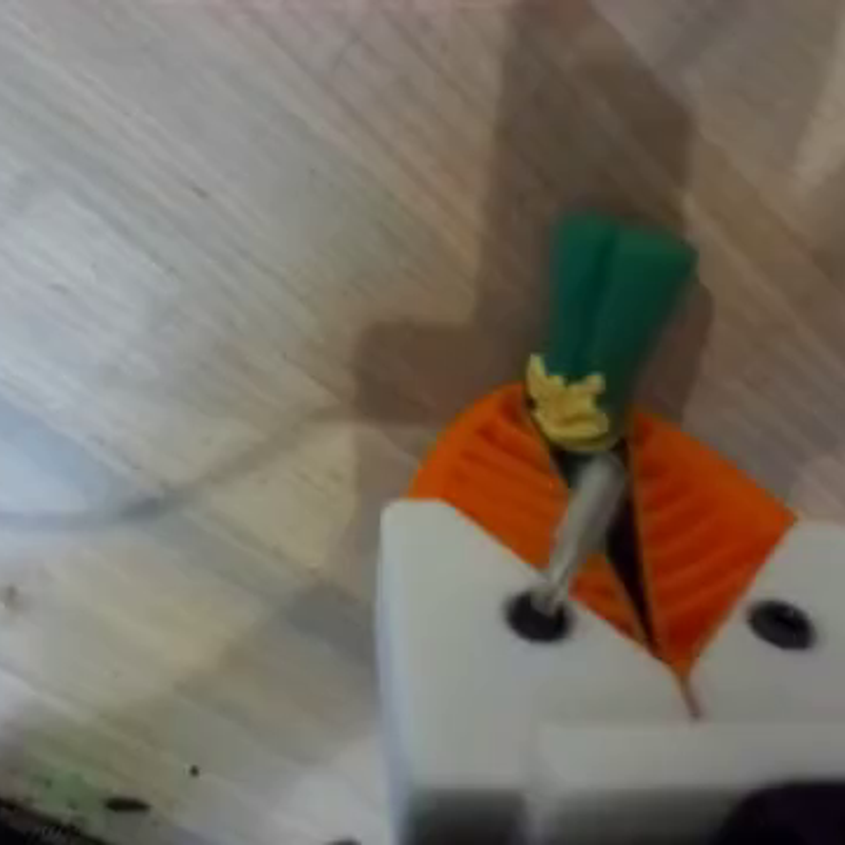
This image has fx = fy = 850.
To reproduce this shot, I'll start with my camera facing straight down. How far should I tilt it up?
27°

